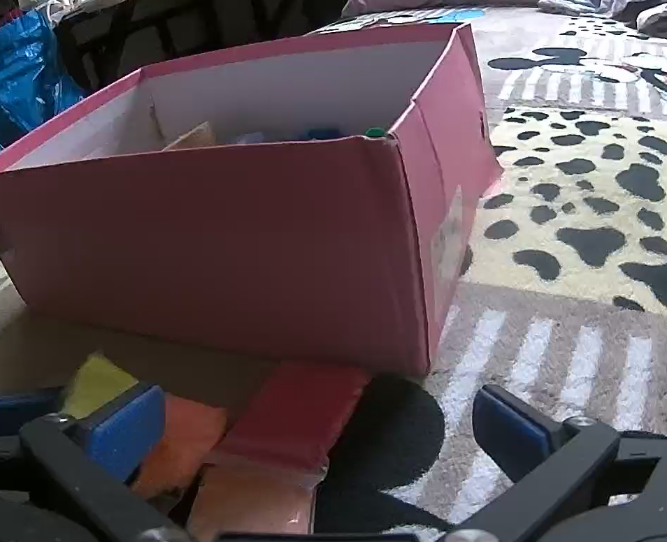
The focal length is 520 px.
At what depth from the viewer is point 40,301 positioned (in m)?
0.30

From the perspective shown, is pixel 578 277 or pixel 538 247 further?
pixel 538 247

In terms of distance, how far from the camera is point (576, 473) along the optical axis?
0.236 ft

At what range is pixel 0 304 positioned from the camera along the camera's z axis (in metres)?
0.33

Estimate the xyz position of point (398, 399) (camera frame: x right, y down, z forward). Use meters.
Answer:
(0.027, 0.053, 0.210)

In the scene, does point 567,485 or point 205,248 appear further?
point 205,248

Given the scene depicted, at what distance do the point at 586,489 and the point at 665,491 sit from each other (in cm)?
1.4

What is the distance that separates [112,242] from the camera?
0.23 metres

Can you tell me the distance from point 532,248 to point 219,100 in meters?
0.27

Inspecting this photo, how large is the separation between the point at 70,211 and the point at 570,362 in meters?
0.24

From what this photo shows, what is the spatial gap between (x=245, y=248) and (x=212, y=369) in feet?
0.24

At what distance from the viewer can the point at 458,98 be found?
0.25m

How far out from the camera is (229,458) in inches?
7.16

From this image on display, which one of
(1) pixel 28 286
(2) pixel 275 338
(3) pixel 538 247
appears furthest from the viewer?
(1) pixel 28 286

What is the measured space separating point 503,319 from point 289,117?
0.767ft

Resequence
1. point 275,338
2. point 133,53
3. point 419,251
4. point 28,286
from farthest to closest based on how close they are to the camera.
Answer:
point 133,53, point 28,286, point 275,338, point 419,251

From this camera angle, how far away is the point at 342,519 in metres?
0.17

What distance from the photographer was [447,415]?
0.644 feet

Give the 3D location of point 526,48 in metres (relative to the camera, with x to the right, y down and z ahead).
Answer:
(0.259, -0.295, 0.615)

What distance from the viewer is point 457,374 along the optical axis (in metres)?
0.21

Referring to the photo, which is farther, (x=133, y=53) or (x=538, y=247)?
(x=133, y=53)

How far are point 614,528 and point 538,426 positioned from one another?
0.04m

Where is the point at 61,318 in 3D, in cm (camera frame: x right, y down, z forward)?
(-17.5, 3.1, 30.3)
